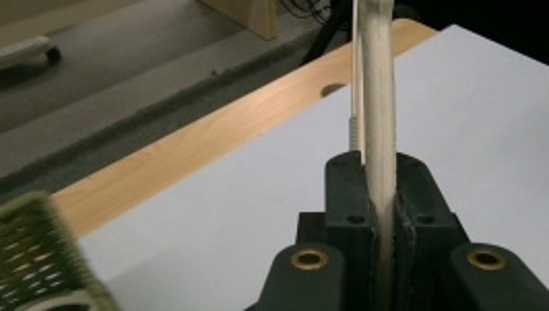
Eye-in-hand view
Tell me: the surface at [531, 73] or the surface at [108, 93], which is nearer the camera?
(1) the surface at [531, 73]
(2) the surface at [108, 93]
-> 1
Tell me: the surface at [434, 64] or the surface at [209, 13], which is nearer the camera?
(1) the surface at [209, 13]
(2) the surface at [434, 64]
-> 2
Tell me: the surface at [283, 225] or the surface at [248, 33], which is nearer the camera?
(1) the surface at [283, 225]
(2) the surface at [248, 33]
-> 1
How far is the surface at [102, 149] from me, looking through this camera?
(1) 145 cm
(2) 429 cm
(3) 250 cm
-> 1
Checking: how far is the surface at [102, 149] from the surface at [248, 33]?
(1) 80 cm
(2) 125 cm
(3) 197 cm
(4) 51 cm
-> 1
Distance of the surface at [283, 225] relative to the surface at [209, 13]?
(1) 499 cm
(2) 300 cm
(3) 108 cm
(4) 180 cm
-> 4
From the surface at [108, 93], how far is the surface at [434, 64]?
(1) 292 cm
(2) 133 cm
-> 2
